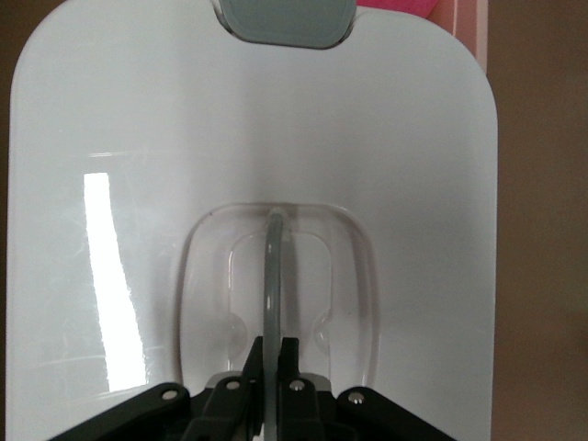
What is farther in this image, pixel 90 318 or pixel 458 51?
pixel 458 51

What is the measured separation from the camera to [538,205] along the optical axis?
48.5cm

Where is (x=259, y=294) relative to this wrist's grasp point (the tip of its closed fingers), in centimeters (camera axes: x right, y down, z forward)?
(-0.9, -2.6, 2.1)

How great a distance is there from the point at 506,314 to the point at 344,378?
16.21 inches

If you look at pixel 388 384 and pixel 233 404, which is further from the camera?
pixel 388 384

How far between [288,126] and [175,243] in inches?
3.28

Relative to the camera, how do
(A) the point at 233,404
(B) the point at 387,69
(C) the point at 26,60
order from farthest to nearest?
(B) the point at 387,69 > (C) the point at 26,60 > (A) the point at 233,404

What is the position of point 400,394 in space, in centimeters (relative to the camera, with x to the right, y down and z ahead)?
(5.6, 9.2, 19.2)

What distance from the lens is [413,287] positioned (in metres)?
0.197

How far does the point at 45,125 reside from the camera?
0.161 m

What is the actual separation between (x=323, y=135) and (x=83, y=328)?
0.152 m

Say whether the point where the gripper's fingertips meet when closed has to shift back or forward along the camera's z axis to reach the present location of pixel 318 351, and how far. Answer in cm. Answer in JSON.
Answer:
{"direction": "forward", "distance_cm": 2.6}

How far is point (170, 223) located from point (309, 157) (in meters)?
0.079

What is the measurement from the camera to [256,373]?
129 mm

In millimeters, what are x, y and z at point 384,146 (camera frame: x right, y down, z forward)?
(48, -42, 193)

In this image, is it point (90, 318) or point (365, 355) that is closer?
point (90, 318)

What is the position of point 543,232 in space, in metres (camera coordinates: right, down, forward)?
(0.343, 0.012, 0.491)

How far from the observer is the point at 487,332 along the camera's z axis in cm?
19.9

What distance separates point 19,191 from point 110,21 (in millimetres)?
89

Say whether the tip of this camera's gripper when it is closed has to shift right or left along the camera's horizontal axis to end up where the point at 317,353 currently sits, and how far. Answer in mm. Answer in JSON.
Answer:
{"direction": "right", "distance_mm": 21}

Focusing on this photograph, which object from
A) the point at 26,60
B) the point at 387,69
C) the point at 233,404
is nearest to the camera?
the point at 233,404

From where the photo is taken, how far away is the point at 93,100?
6.52 inches

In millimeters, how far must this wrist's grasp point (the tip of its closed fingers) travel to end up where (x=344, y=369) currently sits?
48

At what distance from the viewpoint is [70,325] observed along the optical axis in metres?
0.166

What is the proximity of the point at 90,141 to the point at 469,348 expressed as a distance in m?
0.224

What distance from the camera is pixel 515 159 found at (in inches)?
18.81

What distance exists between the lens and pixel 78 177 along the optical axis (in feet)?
0.544
